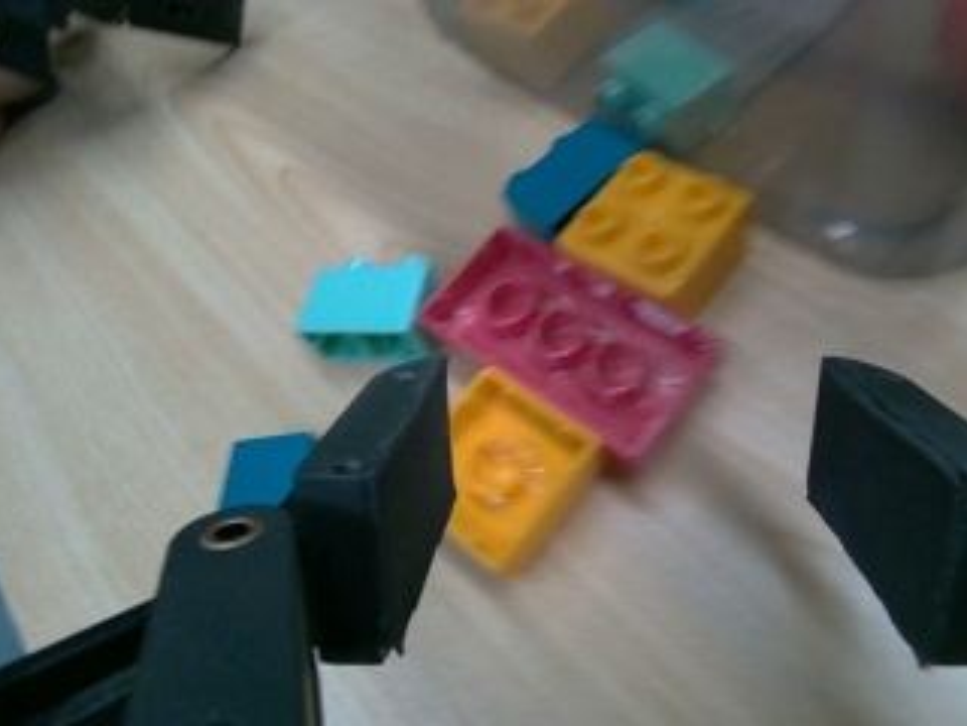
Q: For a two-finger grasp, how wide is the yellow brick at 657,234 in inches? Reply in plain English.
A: Looks like 1.4 inches.
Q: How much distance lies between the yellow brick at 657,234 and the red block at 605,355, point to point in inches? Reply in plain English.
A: Somewhere around 1.1 inches.
